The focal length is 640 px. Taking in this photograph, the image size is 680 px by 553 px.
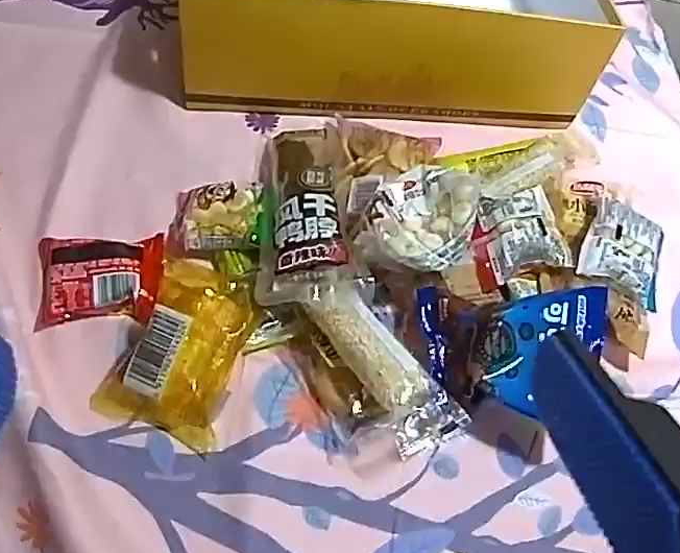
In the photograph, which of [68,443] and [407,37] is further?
[407,37]

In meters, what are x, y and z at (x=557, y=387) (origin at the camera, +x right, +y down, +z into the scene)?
(0.040, 0.022, 0.114)

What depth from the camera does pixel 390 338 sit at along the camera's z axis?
36.2 cm

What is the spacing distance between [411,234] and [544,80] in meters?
0.186

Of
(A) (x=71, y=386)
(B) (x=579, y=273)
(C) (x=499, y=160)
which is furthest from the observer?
(C) (x=499, y=160)

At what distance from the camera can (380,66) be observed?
44.0cm

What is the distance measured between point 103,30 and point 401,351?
0.375 m

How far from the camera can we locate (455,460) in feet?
1.267

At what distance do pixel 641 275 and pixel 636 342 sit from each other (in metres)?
0.046

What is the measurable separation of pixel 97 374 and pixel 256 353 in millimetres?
100

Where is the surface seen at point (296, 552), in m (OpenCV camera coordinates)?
(-0.021, 0.161, 0.348)

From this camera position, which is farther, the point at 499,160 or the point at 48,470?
the point at 499,160

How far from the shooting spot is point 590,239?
418 mm

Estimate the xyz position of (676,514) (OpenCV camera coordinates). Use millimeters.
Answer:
(45, 34, 74)

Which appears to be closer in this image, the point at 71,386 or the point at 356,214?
the point at 71,386

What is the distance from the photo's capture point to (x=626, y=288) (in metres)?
0.415

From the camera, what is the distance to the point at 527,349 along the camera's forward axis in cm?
37.2

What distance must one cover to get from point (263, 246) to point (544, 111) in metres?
0.269

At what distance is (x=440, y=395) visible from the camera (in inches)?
13.91

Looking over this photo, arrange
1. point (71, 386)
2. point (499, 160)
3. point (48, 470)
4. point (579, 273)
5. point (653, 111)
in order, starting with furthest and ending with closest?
point (653, 111) > point (499, 160) > point (579, 273) > point (71, 386) > point (48, 470)

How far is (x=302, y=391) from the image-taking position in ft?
1.286

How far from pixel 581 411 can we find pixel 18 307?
0.369 meters

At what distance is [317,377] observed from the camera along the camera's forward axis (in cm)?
38.3
